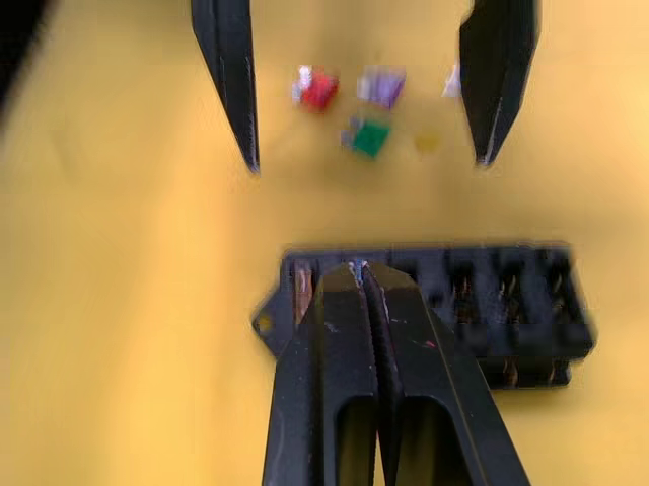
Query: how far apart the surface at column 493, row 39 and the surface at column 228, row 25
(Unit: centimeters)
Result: approx 7.9 cm
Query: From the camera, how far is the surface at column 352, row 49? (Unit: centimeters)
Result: 19.7 cm from the camera.
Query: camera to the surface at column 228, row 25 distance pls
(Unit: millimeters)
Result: The camera is 104 mm from the surface at column 228, row 25.
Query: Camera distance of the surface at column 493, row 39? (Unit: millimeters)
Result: Looks like 119 mm.
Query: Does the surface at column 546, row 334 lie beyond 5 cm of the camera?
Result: Yes
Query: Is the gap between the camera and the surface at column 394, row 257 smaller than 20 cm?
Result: Yes
